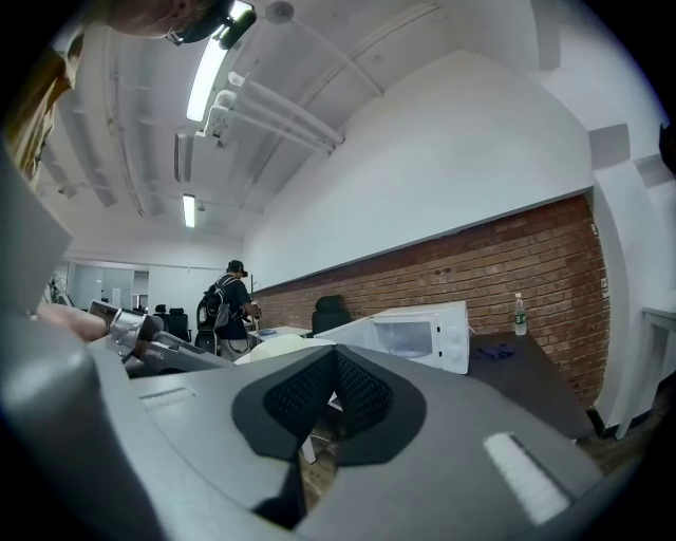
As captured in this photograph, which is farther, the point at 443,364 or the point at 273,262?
the point at 273,262

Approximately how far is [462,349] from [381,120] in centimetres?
185.3

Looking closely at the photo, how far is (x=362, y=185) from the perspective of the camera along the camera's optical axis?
1.33 m

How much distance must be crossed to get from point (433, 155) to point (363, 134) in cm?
82.7

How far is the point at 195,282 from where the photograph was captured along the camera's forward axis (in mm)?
3525

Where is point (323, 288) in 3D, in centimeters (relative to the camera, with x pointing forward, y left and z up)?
(183.1, 17.1, -24.7)

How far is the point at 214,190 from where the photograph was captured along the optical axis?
2.33 meters

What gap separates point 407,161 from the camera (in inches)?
40.54

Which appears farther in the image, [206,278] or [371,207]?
[206,278]

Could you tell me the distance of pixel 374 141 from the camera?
1.24 metres

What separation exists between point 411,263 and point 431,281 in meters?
0.20

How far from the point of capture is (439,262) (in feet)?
3.23

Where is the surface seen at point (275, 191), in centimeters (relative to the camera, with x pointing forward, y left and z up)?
(271.5, 118.7, 142.5)

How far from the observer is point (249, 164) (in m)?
2.10

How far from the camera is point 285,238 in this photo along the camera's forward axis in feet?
7.57

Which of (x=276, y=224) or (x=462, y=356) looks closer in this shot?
(x=462, y=356)

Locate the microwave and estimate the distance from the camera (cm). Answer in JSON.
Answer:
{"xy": [417, 334], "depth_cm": 65.8}

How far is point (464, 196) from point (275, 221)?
271.1cm
